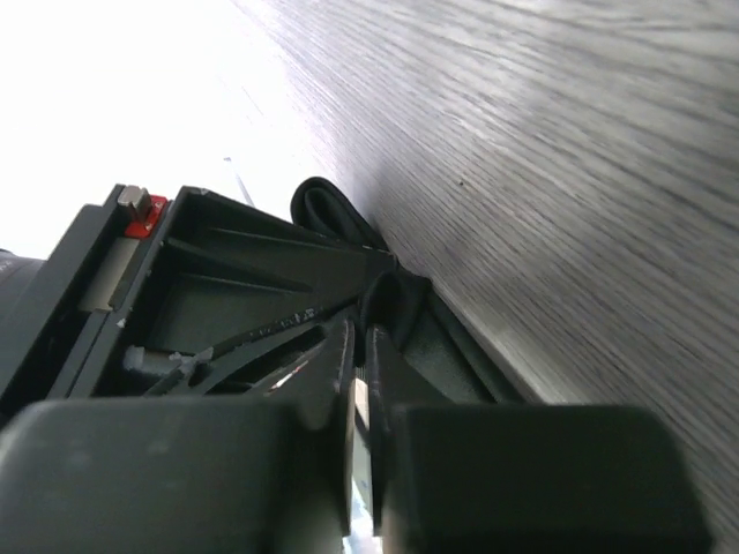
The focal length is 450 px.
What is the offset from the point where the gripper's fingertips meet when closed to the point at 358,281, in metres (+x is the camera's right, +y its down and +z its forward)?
(-0.002, -0.016, 0.009)

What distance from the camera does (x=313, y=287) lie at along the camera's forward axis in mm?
154

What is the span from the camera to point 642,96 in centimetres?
6.7

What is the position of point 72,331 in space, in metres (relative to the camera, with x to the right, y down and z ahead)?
(-0.084, 0.016, 0.126)

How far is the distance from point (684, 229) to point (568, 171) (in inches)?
0.92

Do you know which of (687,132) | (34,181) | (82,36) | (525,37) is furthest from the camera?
(34,181)

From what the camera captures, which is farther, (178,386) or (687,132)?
(178,386)

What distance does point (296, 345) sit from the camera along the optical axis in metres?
0.150

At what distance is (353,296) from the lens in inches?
6.06

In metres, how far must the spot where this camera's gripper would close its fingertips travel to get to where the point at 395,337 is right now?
0.011

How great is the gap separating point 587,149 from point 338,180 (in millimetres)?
145

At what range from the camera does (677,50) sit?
6.0cm

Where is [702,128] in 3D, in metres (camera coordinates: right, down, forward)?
(0.045, -0.020, 0.060)

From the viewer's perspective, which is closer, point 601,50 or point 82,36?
point 601,50

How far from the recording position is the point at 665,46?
0.202 feet

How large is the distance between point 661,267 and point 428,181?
0.239 ft

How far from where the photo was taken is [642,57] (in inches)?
2.56

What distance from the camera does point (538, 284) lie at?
102mm

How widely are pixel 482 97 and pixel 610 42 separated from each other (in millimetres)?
34

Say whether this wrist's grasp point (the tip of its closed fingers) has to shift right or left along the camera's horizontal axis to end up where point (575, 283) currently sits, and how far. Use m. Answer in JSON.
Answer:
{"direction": "right", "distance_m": 0.044}

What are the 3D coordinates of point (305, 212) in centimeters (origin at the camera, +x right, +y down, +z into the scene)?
(-2.7, -2.6, 18.6)

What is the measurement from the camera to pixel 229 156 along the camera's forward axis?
0.631 metres

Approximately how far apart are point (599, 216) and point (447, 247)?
5.8 cm

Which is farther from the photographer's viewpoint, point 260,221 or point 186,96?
point 186,96

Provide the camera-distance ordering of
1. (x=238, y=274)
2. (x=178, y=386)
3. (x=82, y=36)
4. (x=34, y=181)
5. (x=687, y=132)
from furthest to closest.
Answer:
(x=34, y=181) > (x=82, y=36) > (x=238, y=274) > (x=178, y=386) > (x=687, y=132)

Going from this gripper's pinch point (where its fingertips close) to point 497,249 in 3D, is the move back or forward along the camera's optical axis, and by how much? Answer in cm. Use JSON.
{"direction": "back", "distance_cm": 3.7}

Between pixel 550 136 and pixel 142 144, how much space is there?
2.122ft
